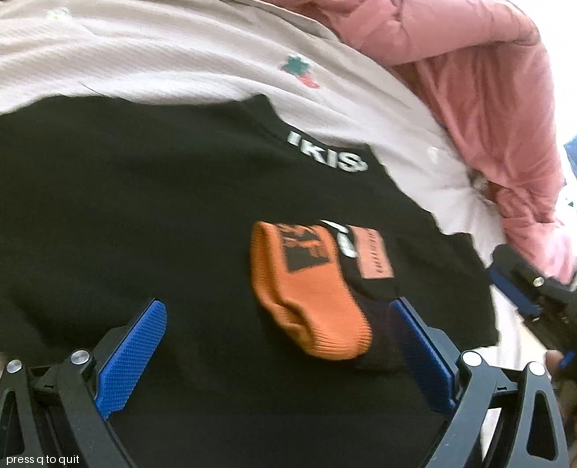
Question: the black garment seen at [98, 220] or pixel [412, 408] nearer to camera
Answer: black garment seen at [98, 220]

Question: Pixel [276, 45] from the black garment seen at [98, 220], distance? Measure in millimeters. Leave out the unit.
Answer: 298

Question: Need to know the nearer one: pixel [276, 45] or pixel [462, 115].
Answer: pixel [276, 45]

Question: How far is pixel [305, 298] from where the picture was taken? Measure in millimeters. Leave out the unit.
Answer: 139

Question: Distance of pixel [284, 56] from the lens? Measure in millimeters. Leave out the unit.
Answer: 290

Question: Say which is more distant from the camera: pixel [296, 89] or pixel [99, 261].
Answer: pixel [296, 89]

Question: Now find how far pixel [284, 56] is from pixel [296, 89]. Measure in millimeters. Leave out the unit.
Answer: 77

